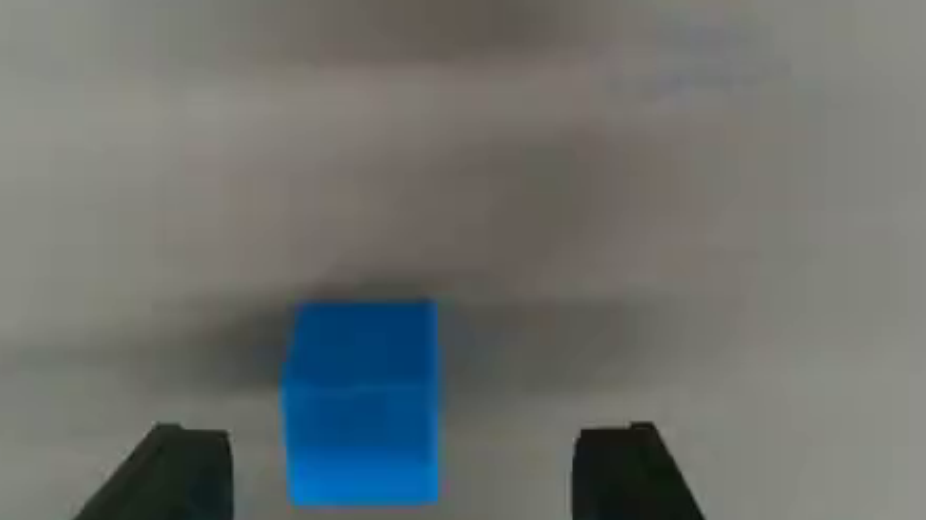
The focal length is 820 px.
### How wide should I open the fingers to get around the blue magnetic block at 365,398? No need to be exact. Say it as you would aloud.
Thirty-five millimetres

